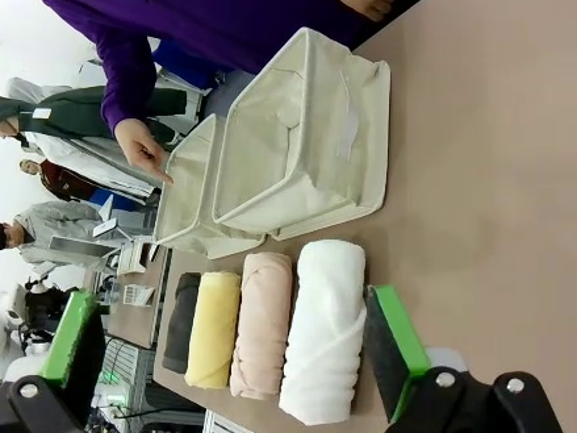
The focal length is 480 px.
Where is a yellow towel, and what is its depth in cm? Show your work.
Pixel: (210, 341)
Endpoints: (206, 387), (221, 273)
Span in pixels = √((221 - 206)² + (387 - 273)²) = 115 px
Actual span ≈ 20.7 cm
Distance from the camera = focal length × actual span / span in pixels = 480 × 20.7 / 115 = 86.4 cm
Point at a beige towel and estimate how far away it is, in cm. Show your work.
Pixel: (266, 278)
Endpoints: (253, 398), (271, 253)
Span in pixels = √((271 - 253)² + (398 - 253)²) = 146 px
Actual span ≈ 21.3 cm
Distance from the camera = focal length × actual span / span in pixels = 480 × 21.3 / 146 = 70.0 cm
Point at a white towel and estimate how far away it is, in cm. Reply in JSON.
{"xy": [327, 321], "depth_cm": 50.4}
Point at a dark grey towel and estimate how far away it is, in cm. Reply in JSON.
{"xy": [182, 305], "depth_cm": 94.6}
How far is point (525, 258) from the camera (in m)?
0.367
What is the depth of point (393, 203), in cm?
55.1
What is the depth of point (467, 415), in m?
0.089
